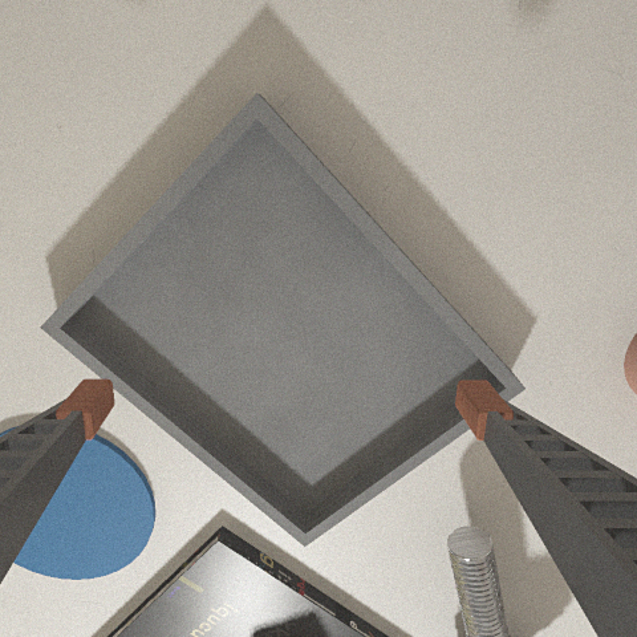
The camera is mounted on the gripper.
fingertip aim correction toward the coaster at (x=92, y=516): Left by 97 millimetres / down by 104 millimetres
Image up/down needed from the gripper's centerline for the bolt: Down
tip-to-point at (x=189, y=482) offset: Left by 47 millimetres / down by 85 millimetres / forward by 72 millimetres
gripper tip distance to the tray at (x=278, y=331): 64 millimetres
tool tip to the point at (x=279, y=52): 120 millimetres
the bolt z-depth: 230 millimetres
forward gripper travel left to the coaster: 71 millimetres
gripper advance to level with the point at (x=125, y=239): 51 millimetres
